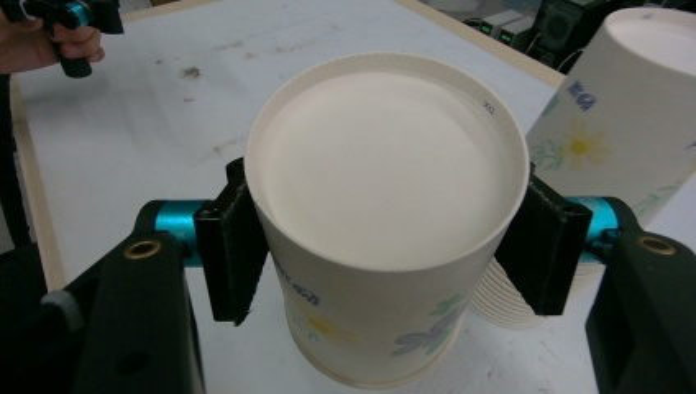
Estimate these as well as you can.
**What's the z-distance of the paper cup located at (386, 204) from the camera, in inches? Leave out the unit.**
3.1

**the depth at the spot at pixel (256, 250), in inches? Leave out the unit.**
3.6

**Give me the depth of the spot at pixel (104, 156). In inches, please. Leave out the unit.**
13.0

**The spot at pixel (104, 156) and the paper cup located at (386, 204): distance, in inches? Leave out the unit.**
13.7

